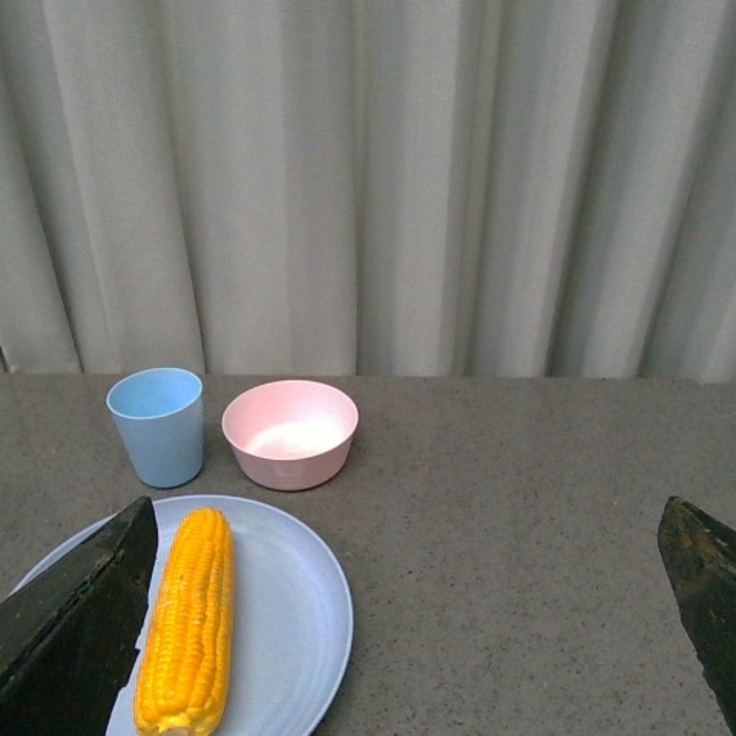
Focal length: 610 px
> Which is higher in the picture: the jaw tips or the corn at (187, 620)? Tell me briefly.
The jaw tips are higher in the picture.
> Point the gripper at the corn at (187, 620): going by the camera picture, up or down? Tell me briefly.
Down, toward the corn at (187, 620).
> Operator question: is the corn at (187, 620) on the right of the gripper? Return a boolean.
false
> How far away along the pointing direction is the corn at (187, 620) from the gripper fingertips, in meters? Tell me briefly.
Around 0.157 meters forward.
